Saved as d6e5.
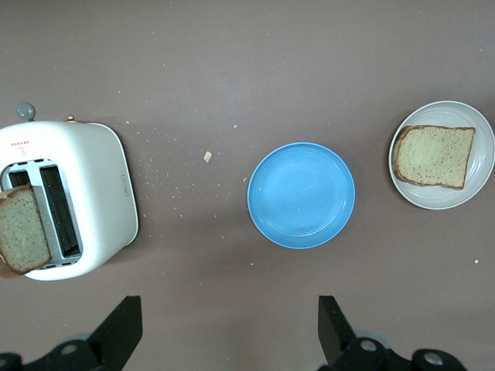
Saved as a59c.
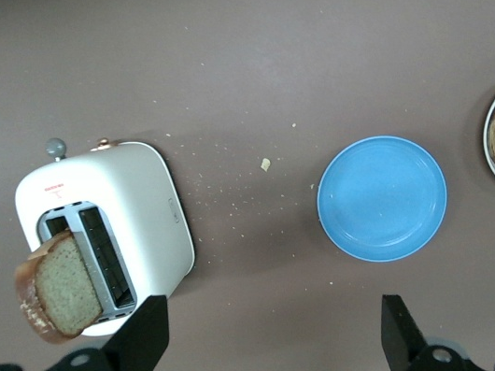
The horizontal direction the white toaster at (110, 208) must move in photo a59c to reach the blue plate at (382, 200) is right.
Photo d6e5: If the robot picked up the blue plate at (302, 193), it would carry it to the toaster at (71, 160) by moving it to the left in the frame.
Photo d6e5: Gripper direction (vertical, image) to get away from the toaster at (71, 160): down.
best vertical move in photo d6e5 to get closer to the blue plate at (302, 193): up
